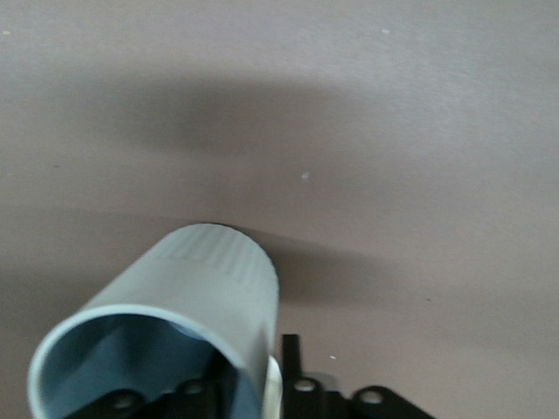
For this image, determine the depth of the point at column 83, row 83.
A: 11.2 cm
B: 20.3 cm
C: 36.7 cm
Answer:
B
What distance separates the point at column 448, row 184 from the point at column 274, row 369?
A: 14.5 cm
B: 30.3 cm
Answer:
A
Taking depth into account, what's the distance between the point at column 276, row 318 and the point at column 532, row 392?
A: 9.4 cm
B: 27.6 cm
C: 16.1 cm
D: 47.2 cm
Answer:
C
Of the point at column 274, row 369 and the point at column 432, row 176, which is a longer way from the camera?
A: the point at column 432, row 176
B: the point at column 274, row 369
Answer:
B
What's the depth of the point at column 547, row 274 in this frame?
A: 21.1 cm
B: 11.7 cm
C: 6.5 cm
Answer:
A
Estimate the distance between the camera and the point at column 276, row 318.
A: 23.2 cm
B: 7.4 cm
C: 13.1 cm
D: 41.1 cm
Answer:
A
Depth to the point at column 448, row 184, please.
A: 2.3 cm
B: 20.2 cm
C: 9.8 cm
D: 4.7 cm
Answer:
B
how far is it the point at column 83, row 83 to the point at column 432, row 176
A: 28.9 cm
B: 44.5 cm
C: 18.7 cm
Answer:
C
